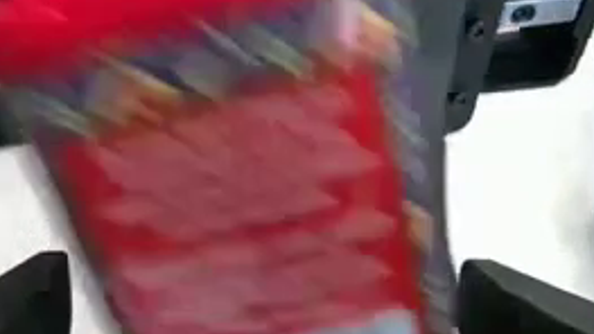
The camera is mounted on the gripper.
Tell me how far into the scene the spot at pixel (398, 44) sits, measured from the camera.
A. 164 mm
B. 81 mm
B
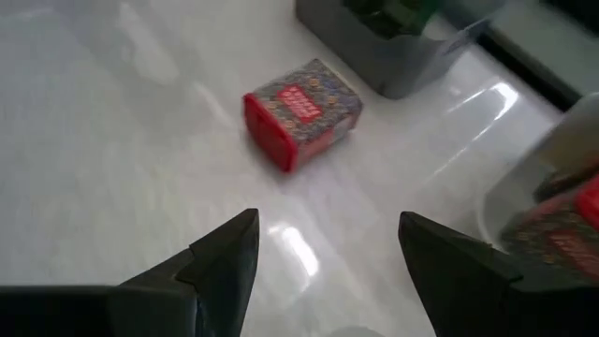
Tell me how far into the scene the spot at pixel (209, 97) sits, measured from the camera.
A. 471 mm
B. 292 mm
B
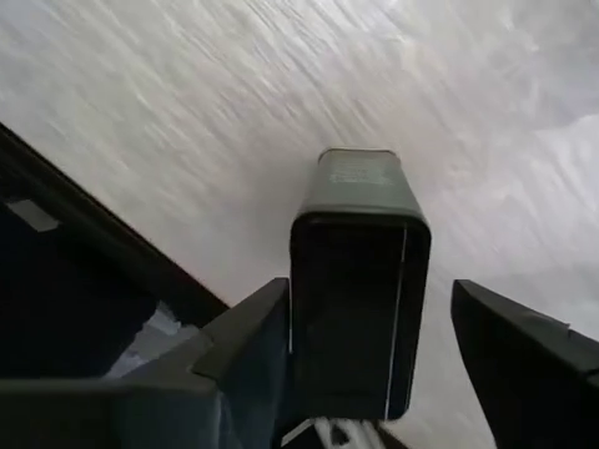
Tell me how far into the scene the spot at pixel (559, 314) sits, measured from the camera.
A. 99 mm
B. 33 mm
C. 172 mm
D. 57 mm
C
